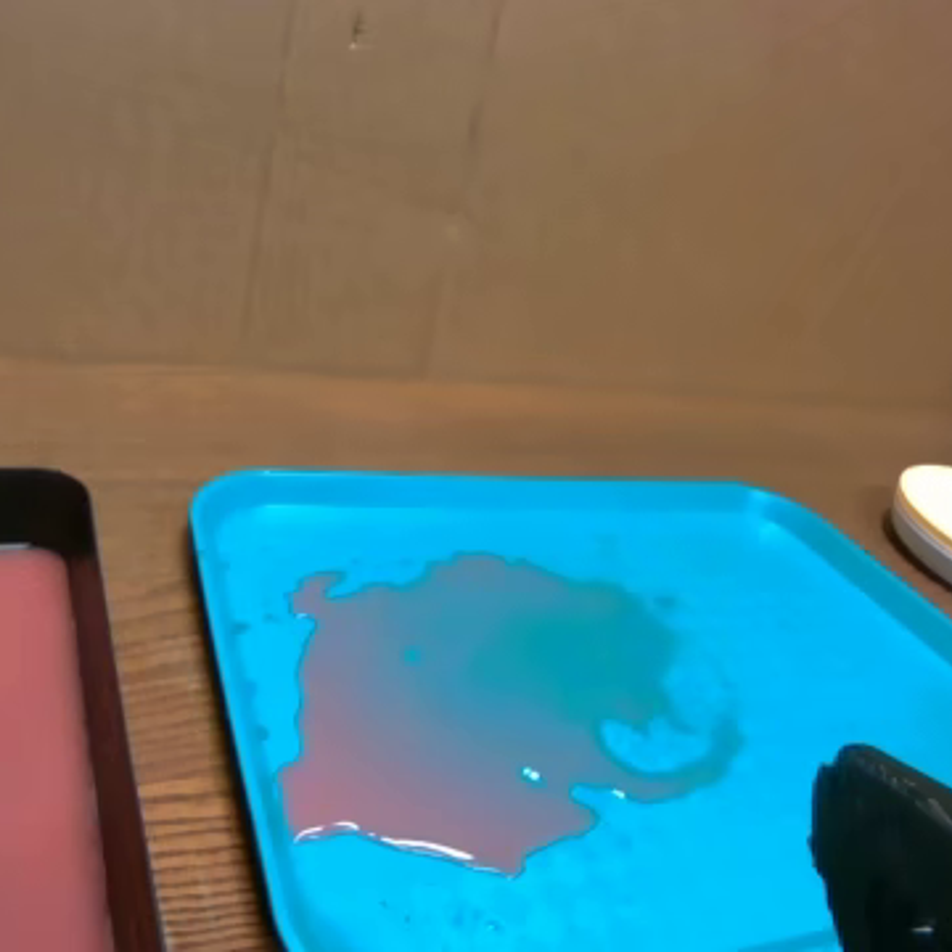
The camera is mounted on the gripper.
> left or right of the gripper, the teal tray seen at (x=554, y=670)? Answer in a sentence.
I'd say right.
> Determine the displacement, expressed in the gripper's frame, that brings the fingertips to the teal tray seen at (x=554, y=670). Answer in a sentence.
Shift 70 mm right, 181 mm down and 245 mm forward.
